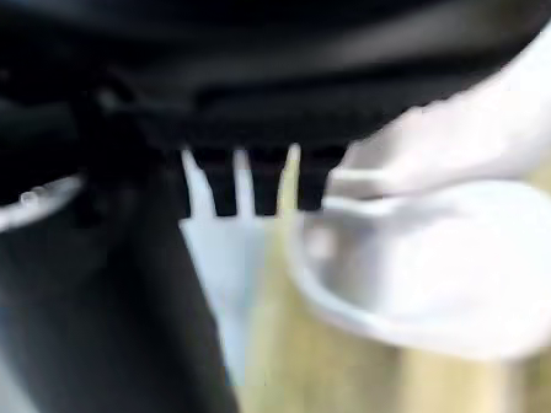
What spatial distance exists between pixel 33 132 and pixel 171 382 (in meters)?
0.057

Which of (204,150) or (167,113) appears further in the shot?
(204,150)

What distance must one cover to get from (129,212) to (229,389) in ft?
0.190

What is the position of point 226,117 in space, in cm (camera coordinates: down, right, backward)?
(-1.5, -0.8, -6.3)

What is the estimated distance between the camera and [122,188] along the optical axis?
6.6 cm

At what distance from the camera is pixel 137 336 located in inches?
2.82

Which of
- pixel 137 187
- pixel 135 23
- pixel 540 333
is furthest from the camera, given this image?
pixel 540 333

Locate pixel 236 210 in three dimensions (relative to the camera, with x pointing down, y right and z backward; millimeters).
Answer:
(1, -13, -120)

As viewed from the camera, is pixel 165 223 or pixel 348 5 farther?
pixel 165 223

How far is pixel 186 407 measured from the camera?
0.272 feet

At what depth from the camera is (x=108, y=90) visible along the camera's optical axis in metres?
0.057

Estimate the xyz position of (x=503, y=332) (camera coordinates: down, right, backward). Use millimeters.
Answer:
(58, 104, -171)

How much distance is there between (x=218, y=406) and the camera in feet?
0.299

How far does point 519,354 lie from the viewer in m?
0.169

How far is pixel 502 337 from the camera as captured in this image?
0.171 m

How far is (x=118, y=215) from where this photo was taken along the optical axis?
0.066 meters

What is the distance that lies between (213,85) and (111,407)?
67mm

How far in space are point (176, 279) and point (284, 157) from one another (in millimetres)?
48

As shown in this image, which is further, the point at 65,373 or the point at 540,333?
the point at 540,333

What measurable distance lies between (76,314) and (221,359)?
42mm

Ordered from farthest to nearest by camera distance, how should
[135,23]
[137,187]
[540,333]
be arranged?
[540,333]
[137,187]
[135,23]

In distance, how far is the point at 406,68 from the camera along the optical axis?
5.6cm
